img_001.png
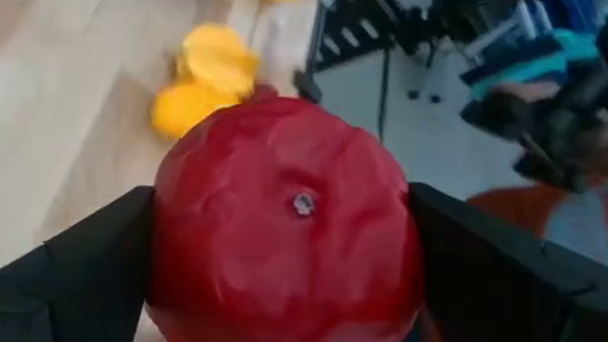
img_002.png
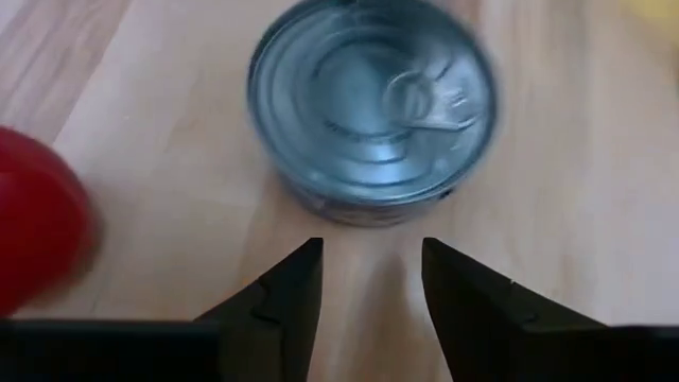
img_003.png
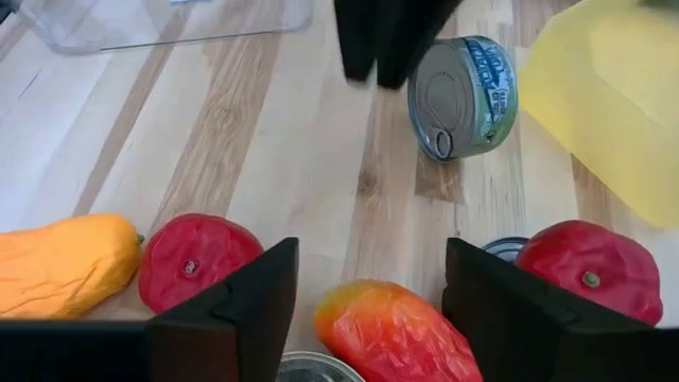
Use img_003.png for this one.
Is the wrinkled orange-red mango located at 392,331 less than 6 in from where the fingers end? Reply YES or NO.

YES

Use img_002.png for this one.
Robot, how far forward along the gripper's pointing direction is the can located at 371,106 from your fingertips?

0.8 in

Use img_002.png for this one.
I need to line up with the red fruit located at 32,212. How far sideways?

left 3.7 in

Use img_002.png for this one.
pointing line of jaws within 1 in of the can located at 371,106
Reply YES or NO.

NO

